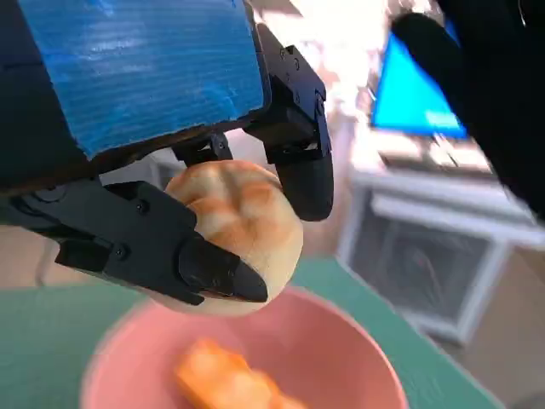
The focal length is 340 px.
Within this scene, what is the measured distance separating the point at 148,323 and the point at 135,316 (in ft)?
0.045

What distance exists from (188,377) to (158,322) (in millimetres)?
47

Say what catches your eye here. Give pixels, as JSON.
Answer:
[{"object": "bun", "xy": [240, 223]}]

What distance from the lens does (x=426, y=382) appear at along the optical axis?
0.339 metres

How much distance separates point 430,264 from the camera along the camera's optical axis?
3.817 feet

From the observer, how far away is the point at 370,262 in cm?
119.2

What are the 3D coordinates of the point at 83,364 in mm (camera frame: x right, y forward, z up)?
(-168, 296, -141)

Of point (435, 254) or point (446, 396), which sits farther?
point (435, 254)

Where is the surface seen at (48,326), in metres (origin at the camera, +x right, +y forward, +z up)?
(-0.221, 0.328, -0.119)

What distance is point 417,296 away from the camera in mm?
1233

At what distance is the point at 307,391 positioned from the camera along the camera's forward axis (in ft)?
0.917

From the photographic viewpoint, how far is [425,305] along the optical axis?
48.80 inches

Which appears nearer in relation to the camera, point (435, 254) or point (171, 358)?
point (171, 358)

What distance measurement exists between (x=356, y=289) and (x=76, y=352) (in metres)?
0.351

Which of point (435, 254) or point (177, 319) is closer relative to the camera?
point (177, 319)

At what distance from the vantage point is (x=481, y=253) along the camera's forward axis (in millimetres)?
1106

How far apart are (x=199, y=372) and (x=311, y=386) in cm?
9.8

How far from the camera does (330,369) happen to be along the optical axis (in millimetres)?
276
